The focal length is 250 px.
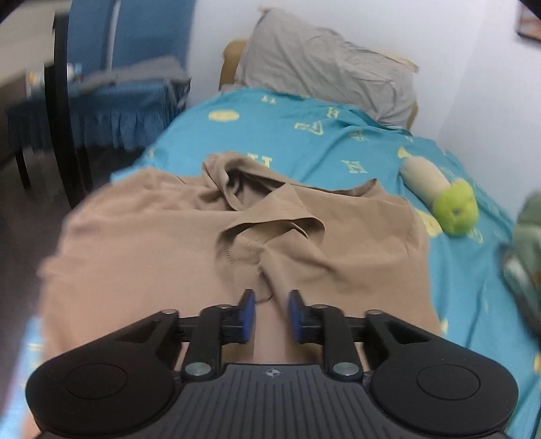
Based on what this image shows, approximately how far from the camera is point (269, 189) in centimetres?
27.1

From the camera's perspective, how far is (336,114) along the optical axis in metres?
0.67

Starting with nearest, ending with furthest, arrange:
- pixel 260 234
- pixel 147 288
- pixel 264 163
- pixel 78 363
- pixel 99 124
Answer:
pixel 78 363 < pixel 147 288 < pixel 260 234 < pixel 264 163 < pixel 99 124

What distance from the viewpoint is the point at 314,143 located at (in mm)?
474

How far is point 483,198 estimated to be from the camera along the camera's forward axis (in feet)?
1.99

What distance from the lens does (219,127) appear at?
1.529ft

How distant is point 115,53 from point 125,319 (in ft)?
4.06

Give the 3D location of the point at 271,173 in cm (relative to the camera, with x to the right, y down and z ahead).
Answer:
(-0.2, -6.7, 27.2)

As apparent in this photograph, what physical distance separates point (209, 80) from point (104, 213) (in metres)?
0.98

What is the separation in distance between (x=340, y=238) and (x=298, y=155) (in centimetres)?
23.5

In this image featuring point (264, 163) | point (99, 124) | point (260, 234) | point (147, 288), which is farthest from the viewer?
point (99, 124)

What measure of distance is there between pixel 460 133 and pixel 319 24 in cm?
82.8

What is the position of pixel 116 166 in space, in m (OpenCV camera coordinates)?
(-0.730, -0.316, 0.976)

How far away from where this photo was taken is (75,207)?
1.950 ft

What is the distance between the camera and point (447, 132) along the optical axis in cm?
100.0

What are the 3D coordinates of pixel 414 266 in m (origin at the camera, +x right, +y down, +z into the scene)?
(0.147, 0.034, 0.234)

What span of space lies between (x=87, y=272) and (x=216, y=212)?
0.444ft

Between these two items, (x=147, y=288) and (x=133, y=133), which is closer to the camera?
(x=147, y=288)

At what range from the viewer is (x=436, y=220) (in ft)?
1.35

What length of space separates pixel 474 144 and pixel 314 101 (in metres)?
0.79

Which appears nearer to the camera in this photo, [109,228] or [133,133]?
[109,228]

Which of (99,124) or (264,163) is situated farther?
(99,124)

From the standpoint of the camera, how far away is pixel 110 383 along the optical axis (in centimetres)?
4.6
